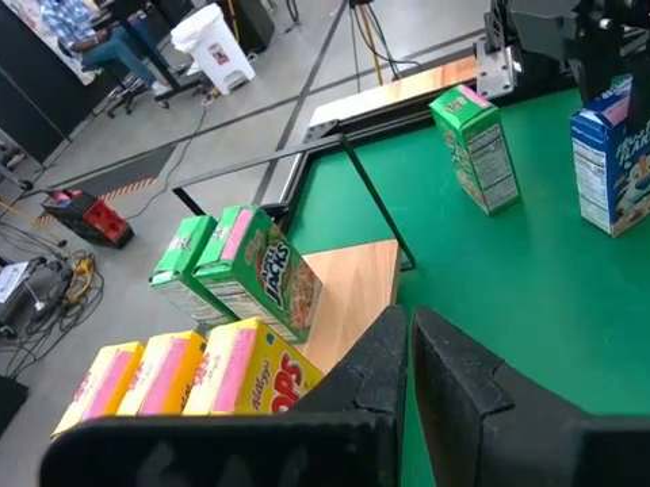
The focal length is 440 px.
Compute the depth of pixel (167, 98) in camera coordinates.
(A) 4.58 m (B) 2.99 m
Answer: (A)
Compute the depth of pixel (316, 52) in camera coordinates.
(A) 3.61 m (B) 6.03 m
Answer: (A)
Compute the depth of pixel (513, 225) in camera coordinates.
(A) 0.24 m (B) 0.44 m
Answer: (B)
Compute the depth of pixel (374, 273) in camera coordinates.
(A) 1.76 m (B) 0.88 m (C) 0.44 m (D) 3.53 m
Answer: (C)
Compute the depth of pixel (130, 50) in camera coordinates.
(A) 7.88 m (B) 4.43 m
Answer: (B)
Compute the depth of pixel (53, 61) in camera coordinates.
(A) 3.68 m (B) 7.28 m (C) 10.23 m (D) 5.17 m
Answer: (D)
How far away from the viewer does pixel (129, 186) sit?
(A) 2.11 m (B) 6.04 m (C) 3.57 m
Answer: (C)
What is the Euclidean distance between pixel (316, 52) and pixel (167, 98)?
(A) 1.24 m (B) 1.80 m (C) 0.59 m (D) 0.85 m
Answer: (B)
